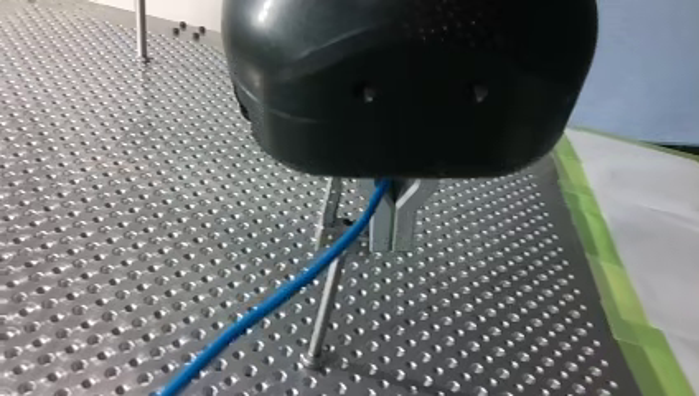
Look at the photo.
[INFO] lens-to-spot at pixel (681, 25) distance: 893 millimetres
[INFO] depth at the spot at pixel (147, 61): 648 millimetres
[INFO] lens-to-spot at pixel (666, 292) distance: 502 millimetres
